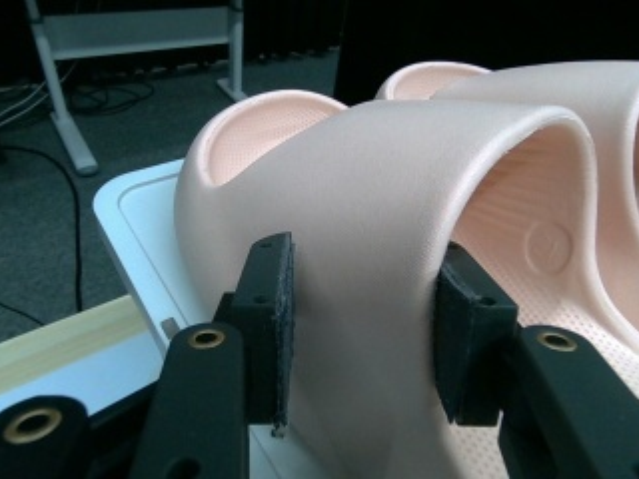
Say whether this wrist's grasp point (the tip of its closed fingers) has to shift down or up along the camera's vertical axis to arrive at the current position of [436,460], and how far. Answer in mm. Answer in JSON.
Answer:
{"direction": "down", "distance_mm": 37}

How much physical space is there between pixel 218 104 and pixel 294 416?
6.745 ft

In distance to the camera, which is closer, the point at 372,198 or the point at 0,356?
the point at 372,198

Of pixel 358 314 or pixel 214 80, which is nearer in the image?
pixel 358 314

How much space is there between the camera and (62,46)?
5.101 ft

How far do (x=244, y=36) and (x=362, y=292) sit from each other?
246.3 centimetres

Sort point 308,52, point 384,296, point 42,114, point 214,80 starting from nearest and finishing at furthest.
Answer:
point 384,296 < point 42,114 < point 214,80 < point 308,52

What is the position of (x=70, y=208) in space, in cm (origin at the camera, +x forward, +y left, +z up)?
(137.5, 79.6, 9.9)

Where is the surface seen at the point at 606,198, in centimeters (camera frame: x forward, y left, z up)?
(14.0, -9.2, 1.3)

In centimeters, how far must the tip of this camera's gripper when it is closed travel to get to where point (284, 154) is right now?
4.0

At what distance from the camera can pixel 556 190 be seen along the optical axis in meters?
0.12

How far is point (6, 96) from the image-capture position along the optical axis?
176.0cm

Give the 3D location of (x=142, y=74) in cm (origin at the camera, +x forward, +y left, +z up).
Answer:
(208.7, 85.7, 79.9)

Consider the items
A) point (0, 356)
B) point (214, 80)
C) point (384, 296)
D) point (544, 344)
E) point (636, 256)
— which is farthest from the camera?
point (214, 80)

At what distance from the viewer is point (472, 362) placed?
0.07m

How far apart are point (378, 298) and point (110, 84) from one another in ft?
7.35

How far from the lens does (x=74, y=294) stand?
1.15 metres

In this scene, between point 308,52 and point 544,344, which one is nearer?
point 544,344

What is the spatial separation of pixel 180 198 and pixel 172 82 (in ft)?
7.06

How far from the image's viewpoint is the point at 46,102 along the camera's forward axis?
1.78m

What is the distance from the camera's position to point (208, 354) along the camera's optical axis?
0.06m

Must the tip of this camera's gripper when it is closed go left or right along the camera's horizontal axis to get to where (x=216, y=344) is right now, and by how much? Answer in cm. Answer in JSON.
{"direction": "left", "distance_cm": 2.4}

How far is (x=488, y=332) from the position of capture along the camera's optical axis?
7.0 centimetres

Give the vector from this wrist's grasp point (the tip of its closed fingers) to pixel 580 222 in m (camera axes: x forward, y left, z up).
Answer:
(0.012, -0.067, 0.012)

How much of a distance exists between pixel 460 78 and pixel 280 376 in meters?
0.19

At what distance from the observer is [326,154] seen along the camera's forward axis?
11.2 centimetres

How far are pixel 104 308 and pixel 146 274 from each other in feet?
0.80
